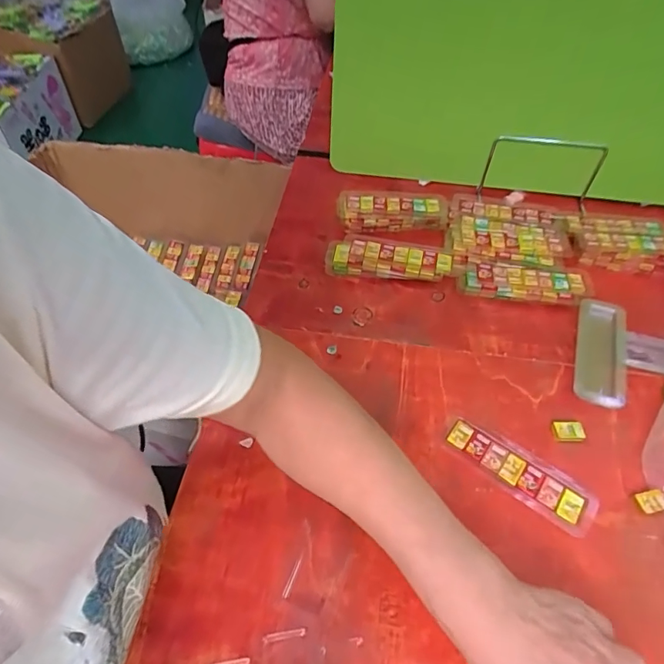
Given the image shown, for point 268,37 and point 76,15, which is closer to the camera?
point 268,37

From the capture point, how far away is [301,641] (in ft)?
1.063

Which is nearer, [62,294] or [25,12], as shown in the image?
[62,294]

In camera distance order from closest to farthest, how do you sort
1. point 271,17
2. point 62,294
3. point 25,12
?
point 62,294, point 271,17, point 25,12

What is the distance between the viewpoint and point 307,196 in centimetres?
65.0

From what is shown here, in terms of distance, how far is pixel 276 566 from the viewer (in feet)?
1.175

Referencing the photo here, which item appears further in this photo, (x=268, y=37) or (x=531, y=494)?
(x=268, y=37)

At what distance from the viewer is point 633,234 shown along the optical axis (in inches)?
23.17

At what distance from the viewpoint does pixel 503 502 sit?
38.9 centimetres

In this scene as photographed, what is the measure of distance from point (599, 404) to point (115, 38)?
2597 millimetres

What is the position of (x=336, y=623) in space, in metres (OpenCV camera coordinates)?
(0.003, 0.207, 0.330)

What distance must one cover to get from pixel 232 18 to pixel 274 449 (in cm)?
118.4

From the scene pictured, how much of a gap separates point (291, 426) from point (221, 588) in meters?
0.144

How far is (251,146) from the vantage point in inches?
49.80

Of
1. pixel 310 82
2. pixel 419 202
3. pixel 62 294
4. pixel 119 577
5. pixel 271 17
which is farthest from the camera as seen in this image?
pixel 310 82

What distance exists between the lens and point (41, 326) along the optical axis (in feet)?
0.679

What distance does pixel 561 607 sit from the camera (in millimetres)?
290

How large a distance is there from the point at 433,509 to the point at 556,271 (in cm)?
36.3

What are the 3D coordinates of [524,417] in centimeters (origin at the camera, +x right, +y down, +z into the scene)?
(18.8, 8.3, 45.2)

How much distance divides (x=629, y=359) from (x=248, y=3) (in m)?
1.118

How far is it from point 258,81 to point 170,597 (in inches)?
45.36

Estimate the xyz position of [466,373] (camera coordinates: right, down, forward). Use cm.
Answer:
(13.9, 4.3, 47.9)

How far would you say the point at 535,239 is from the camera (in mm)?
573
